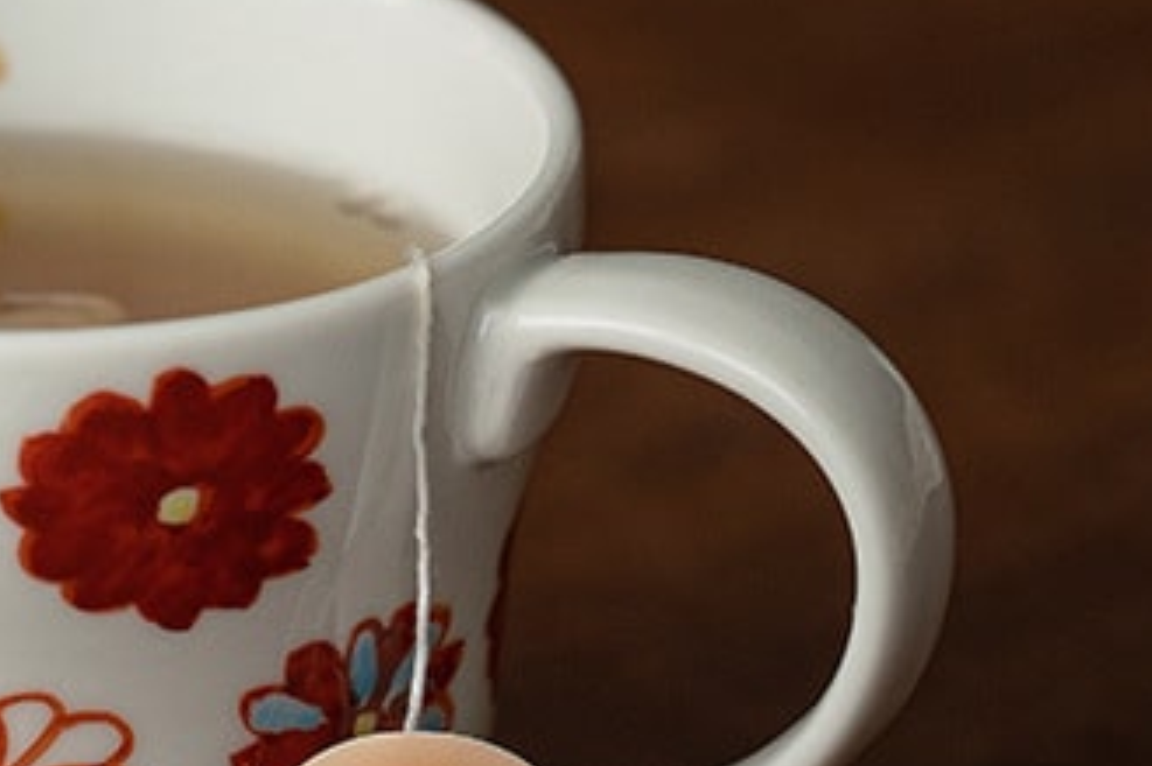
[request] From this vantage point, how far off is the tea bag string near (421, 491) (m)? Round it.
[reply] Around 0.47 m.
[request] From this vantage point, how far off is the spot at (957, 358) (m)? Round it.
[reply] Around 0.63 m.
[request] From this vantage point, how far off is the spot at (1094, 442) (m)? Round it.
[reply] Around 0.61 m.
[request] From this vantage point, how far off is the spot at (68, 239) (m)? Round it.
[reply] Around 0.52 m.
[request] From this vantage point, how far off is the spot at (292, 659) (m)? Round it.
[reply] Around 0.48 m.
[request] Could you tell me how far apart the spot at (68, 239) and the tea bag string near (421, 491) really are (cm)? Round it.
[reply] That's roughly 5 cm.
